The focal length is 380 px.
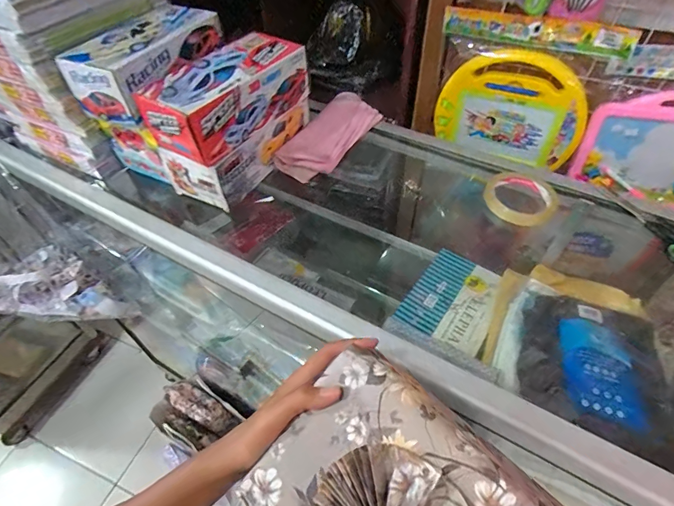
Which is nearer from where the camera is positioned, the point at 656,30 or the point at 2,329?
the point at 656,30

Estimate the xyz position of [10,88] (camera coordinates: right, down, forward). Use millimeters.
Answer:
(-393, -198, 467)

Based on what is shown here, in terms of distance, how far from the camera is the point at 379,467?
9.81 inches

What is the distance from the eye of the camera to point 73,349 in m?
1.237

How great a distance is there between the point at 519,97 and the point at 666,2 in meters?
0.230

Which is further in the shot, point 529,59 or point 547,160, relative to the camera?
point 547,160

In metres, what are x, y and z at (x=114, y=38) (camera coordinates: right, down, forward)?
(-0.255, -0.246, 0.442)

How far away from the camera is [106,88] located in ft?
1.394

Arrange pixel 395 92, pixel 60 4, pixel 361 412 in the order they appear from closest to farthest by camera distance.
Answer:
1. pixel 361 412
2. pixel 60 4
3. pixel 395 92

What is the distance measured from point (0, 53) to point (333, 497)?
0.539 m

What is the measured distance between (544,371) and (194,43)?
24.70 inches

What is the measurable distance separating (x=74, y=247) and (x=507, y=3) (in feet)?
2.962

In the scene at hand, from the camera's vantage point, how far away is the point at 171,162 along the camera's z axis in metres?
0.478

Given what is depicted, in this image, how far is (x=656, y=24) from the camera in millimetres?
582

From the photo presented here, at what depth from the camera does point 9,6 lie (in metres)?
0.366

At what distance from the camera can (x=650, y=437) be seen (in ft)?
1.439

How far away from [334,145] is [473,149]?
0.398 meters

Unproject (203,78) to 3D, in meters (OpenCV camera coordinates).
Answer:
(-0.155, -0.202, 0.443)

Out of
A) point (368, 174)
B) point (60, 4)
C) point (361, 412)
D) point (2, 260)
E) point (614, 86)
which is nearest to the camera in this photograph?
point (361, 412)

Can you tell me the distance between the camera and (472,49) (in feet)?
2.341

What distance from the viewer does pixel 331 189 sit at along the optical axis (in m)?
1.104

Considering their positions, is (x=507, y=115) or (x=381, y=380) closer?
(x=381, y=380)

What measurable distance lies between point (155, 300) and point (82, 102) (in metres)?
0.463
